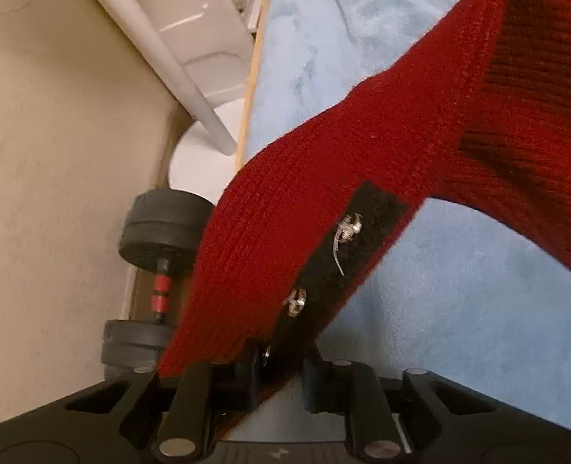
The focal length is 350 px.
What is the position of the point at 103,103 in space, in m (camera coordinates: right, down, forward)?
(-0.362, -0.265, 0.600)

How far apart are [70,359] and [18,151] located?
1.170 feet

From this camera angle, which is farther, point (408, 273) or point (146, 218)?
point (146, 218)

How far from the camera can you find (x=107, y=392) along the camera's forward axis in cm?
7.5

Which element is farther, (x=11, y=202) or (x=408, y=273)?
(x=11, y=202)

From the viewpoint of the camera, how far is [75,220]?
537 mm

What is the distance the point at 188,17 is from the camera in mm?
612

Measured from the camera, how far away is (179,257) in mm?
604

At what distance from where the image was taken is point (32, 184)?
17.50 inches

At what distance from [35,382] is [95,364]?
142 millimetres

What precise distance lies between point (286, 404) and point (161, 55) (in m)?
0.570

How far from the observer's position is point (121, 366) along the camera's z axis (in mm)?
490

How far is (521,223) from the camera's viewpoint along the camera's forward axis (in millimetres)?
161

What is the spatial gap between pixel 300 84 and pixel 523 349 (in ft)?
0.742

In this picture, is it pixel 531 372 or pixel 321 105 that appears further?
pixel 321 105

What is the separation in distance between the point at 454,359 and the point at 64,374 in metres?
0.584

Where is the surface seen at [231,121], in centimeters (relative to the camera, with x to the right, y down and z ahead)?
(-13.0, -26.9, 81.0)

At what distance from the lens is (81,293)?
0.536 metres

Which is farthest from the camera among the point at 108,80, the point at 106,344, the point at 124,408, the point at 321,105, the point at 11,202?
the point at 108,80

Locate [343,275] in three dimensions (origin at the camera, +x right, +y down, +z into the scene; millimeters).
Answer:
(19, 14, 112)

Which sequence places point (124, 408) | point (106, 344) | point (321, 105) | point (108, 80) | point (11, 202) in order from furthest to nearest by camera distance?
1. point (108, 80)
2. point (106, 344)
3. point (11, 202)
4. point (321, 105)
5. point (124, 408)

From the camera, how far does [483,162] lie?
0.549 feet

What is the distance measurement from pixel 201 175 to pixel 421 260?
0.680m
